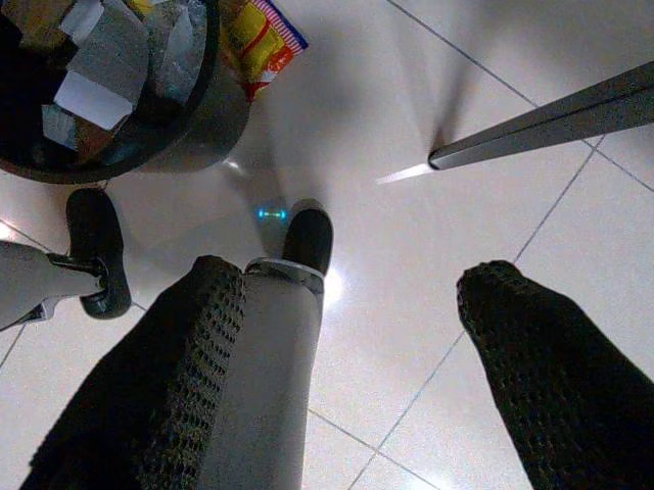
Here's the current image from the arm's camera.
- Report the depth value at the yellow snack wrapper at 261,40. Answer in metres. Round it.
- 0.56 metres
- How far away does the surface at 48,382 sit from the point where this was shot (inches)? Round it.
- 25 inches
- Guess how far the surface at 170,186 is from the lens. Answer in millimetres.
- 595 millimetres
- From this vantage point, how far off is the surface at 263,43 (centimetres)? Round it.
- 56 centimetres
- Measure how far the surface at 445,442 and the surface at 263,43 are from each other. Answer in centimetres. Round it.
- 66 centimetres
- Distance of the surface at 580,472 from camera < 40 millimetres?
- no
